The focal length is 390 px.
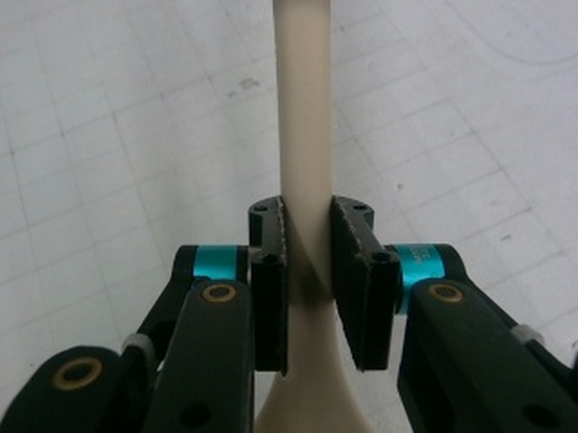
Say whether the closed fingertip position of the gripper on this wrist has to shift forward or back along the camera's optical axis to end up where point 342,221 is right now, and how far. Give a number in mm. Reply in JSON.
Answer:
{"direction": "back", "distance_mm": 27}

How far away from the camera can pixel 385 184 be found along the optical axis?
164mm

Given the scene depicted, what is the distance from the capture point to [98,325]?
143mm

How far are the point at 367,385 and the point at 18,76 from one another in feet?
0.684

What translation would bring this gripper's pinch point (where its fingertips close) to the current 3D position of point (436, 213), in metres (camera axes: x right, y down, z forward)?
(0.056, -0.007, 0.047)

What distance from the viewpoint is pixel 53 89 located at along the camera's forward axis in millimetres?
181

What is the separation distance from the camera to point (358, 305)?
0.076m

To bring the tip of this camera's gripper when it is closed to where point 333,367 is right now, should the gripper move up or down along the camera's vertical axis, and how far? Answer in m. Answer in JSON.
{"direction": "down", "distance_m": 0.029}

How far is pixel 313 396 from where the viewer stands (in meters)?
0.089

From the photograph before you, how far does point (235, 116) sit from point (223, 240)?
5.9cm

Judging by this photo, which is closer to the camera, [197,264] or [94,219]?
[197,264]

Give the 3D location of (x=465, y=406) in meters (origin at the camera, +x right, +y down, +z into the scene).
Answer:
(0.022, 0.024, 0.051)

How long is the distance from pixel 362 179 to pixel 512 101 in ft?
0.260

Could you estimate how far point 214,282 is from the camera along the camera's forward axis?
68 mm

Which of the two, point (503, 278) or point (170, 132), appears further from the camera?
point (170, 132)

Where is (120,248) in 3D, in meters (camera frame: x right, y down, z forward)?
(-0.068, 0.013, 0.153)

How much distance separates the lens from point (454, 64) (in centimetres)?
18.8

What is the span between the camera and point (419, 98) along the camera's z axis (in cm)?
18.0

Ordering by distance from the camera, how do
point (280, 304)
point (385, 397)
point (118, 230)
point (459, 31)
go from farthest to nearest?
point (459, 31), point (118, 230), point (385, 397), point (280, 304)

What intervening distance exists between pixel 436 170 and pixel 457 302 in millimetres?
111

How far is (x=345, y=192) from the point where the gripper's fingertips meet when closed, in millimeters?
57

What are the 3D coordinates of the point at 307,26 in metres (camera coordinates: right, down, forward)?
(0.004, -0.044, 0.090)

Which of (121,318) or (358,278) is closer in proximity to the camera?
(358,278)

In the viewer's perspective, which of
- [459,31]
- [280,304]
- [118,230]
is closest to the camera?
[280,304]

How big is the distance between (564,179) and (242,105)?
0.139 meters

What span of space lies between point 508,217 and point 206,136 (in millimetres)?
129

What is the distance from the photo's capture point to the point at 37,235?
15.5 centimetres
